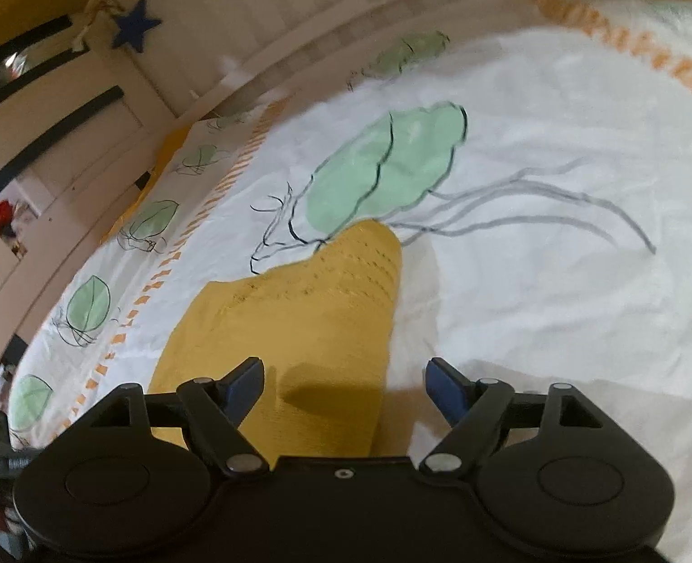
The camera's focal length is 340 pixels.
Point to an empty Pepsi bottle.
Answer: Can't see any empty Pepsi bottle.
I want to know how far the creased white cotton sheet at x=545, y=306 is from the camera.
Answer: 14.0 cm.
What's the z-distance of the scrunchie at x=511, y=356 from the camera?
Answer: No scrunchie visible.
